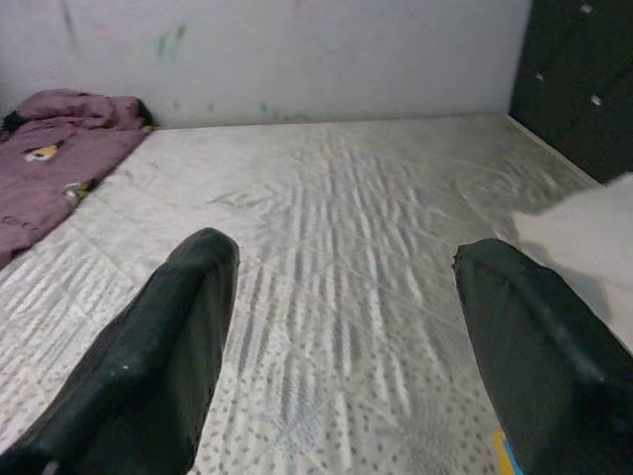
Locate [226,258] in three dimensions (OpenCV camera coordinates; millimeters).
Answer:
(-20, 6, 92)

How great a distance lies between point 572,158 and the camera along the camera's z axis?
3.403 feet

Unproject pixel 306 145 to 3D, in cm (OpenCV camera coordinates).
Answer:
(-3.0, -26.7, 122.7)

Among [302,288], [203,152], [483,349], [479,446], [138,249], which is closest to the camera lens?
[483,349]

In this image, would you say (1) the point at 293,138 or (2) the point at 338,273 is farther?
(1) the point at 293,138

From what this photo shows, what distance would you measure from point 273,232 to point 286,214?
0.074 meters

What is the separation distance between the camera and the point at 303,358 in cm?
58.0

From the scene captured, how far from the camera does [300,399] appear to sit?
526 mm

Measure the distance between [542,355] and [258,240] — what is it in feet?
2.536

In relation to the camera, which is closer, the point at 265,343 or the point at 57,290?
the point at 265,343

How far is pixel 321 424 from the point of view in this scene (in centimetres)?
49.6

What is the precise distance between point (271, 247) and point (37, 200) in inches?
24.13

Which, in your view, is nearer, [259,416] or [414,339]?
[259,416]

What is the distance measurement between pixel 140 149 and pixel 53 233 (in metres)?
0.462

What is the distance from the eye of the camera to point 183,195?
3.300 ft

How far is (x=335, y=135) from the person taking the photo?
4.241 feet

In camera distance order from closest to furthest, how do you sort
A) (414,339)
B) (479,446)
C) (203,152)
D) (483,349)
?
(483,349) < (479,446) < (414,339) < (203,152)

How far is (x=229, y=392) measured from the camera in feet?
1.768

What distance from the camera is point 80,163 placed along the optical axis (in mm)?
1134

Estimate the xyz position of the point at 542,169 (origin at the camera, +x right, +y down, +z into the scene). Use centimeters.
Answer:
(58.1, -16.5, 103.3)

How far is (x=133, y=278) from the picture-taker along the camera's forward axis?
75.0 cm

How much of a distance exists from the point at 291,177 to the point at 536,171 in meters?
0.627

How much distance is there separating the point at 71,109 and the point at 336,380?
129.9 centimetres
